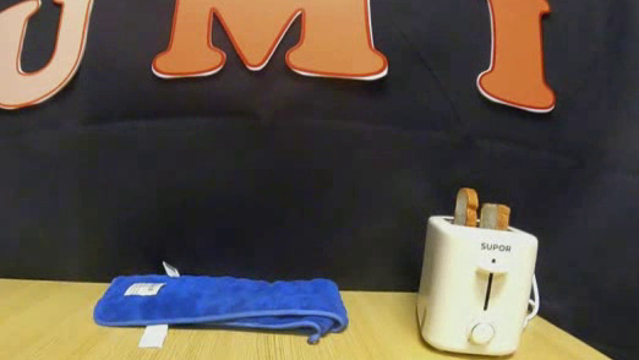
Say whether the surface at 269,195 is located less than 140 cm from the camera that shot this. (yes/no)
Yes.
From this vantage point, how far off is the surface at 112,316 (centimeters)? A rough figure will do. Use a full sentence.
The surface at 112,316 sits 49 cm from the camera.
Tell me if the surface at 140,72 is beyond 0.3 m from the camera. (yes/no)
Yes.
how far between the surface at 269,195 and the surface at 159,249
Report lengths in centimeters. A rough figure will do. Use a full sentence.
The direct distance between the surface at 269,195 and the surface at 159,249 works out to 25 cm.
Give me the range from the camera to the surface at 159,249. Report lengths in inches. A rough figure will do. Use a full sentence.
The distance between the lens and the surface at 159,249 is 29 in.
